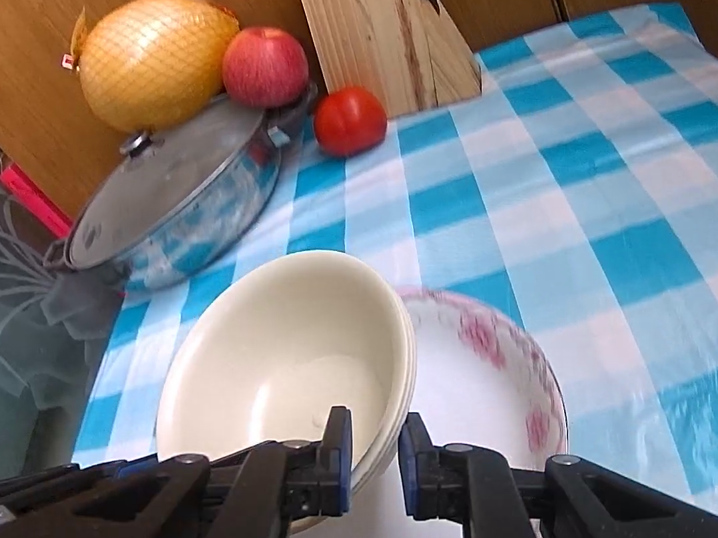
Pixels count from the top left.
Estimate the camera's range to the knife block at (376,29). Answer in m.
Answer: approximately 0.41 m
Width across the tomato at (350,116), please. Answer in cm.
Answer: approximately 7 cm
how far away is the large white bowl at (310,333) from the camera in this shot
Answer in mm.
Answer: approximately 194 mm
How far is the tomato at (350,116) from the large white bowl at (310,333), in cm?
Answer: approximately 30 cm
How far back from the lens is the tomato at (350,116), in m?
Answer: approximately 0.43 m
